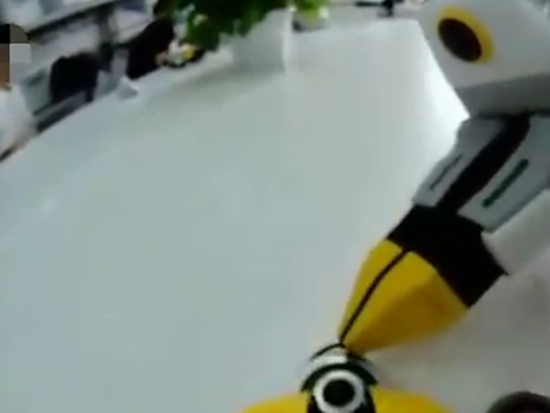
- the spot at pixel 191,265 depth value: 0.227 meters.
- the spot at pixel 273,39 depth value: 0.691 meters.
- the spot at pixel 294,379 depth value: 0.144 meters.
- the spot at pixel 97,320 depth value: 0.200 meters.
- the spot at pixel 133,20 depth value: 2.204 meters.
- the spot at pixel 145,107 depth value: 0.663 meters.
